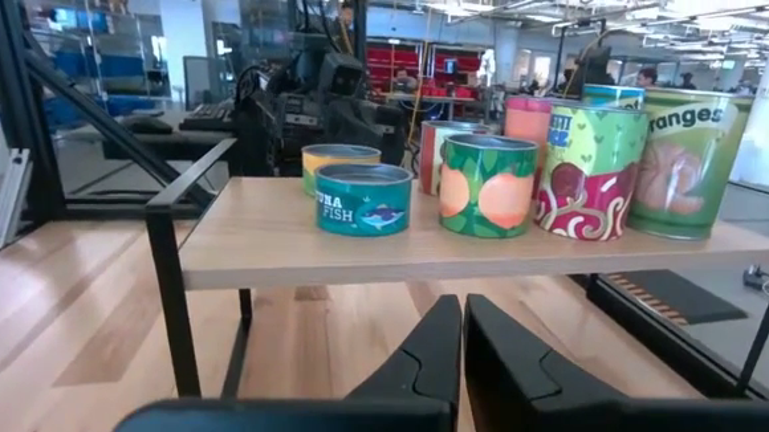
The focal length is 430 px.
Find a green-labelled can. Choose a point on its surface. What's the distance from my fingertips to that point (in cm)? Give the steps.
Where the fingertips would meet: pixel (458, 314), depth: about 10.9 cm
Green-labelled can: pixel (699, 118), depth: about 28.4 cm
Ahead = object depth - fingertip depth = 28.4 - 10.9 = 17.5 cm
Right of the fingertips: about 17.8 cm
Down from the fingertips: about -10.1 cm
Total distance = sqrt(ahead^2 + right^2 + down^2) = sqrt(17.5^2 + 17.8^2 + (-10.1)^2) = 26.9 cm
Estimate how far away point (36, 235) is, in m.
0.575
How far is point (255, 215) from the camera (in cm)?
30.0
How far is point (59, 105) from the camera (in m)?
0.663
